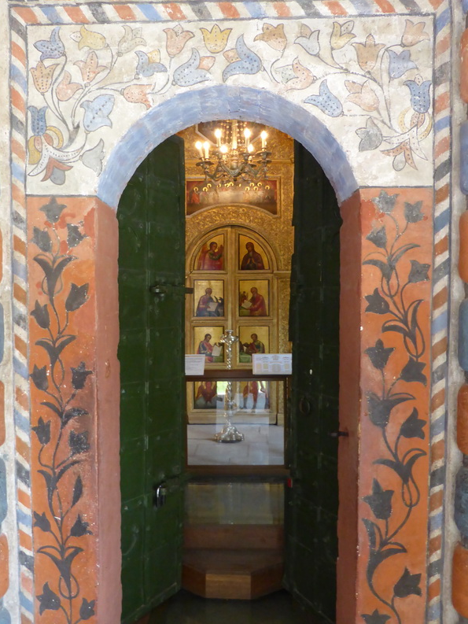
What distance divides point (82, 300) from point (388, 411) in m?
1.12

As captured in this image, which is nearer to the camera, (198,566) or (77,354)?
(77,354)

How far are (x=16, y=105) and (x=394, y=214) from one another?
135 cm

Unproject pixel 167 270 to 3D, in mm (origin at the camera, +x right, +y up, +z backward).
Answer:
(-395, 244, -2924)

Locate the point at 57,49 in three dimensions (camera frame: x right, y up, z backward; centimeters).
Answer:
(-61, 90, -173)

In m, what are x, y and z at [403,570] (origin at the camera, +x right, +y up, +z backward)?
(0.58, -0.89, -1.71)

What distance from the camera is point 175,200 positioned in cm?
303

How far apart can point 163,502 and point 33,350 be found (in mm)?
1448

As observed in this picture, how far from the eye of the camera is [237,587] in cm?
285

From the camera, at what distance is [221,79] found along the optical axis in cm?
172

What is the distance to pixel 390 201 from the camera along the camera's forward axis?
67.0 inches

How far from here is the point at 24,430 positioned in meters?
1.74

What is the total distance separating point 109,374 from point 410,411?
1083mm

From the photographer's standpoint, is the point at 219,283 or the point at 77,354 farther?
the point at 219,283

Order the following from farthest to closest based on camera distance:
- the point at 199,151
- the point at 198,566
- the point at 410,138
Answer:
the point at 199,151, the point at 198,566, the point at 410,138

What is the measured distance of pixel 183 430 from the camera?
3179 mm

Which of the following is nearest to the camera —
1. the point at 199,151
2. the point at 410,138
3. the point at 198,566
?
the point at 410,138

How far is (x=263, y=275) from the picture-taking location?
7878 mm

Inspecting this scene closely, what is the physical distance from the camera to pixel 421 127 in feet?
5.60

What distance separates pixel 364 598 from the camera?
171 cm

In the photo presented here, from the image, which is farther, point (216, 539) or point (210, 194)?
point (210, 194)

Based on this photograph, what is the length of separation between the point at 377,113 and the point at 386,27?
29 cm

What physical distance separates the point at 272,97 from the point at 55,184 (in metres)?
0.81
